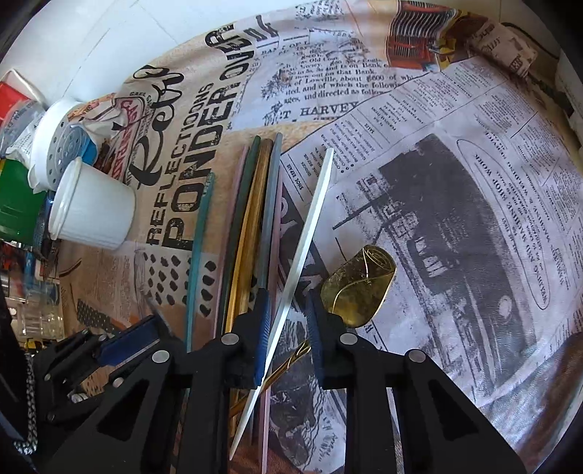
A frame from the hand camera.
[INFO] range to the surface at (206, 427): 4 cm.
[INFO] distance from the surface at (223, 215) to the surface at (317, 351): 12 cm.
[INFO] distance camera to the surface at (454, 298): 10 cm.
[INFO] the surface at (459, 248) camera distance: 10 cm.
